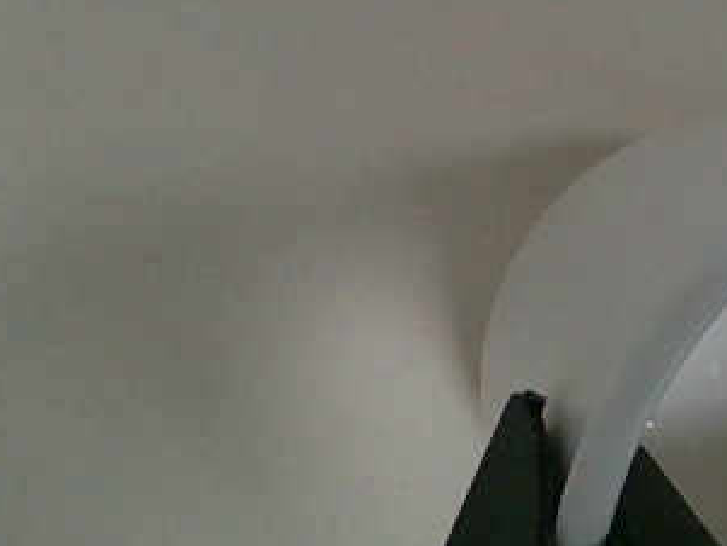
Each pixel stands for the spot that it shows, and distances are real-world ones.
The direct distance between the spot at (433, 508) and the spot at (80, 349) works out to 6.6cm.
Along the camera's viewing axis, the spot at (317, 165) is 16.7cm out.
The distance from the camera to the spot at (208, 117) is 16.7cm.
